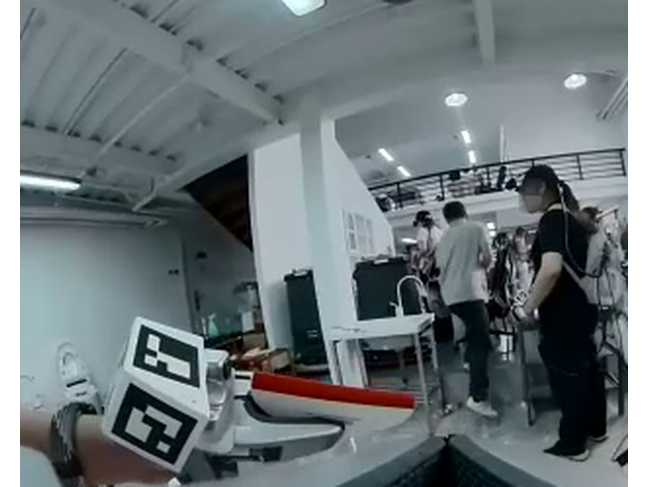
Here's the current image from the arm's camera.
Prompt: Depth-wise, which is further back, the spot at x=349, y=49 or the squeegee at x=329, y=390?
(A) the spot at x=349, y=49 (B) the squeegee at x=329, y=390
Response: (A) the spot at x=349, y=49

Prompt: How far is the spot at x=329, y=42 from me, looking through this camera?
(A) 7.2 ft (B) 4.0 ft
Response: (A) 7.2 ft

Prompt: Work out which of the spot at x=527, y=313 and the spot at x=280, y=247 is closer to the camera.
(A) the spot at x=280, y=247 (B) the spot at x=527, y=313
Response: (B) the spot at x=527, y=313

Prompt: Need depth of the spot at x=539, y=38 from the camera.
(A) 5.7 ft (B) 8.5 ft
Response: (A) 5.7 ft

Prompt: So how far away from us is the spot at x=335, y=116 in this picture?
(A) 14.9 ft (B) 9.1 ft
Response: (B) 9.1 ft

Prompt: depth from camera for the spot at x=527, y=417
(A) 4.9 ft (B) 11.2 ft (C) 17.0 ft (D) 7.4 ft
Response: (A) 4.9 ft

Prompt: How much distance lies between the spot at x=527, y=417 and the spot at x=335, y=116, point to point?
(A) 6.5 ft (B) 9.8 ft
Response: (B) 9.8 ft

